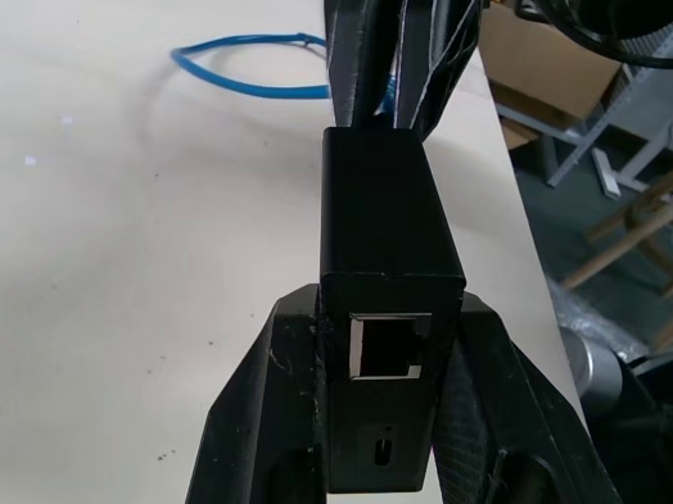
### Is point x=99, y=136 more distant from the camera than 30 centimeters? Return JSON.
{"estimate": false}

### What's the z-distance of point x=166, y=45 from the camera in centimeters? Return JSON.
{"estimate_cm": 31.8}

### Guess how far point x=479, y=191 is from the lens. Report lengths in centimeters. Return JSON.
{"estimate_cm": 31.6}

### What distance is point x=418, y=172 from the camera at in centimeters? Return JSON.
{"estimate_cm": 8.8}

